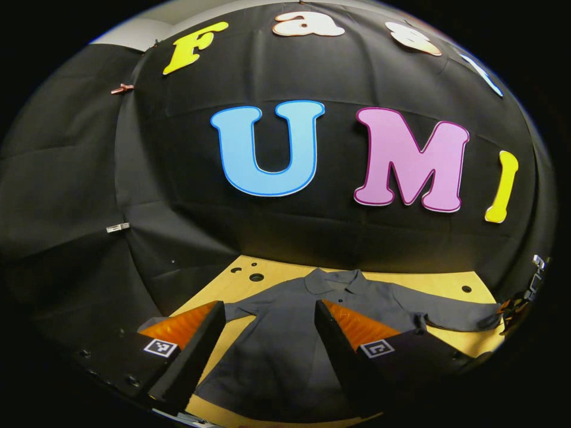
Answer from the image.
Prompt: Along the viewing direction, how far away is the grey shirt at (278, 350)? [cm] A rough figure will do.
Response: About 33 cm from the camera.

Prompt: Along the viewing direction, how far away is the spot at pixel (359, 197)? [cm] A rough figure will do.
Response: About 50 cm from the camera.

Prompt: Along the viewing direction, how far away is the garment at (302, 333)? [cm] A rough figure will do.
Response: About 38 cm from the camera.

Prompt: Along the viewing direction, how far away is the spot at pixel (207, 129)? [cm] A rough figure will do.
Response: About 52 cm from the camera.

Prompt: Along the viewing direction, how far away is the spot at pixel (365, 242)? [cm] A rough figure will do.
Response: About 57 cm from the camera.

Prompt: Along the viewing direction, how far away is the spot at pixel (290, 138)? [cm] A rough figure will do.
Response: About 48 cm from the camera.

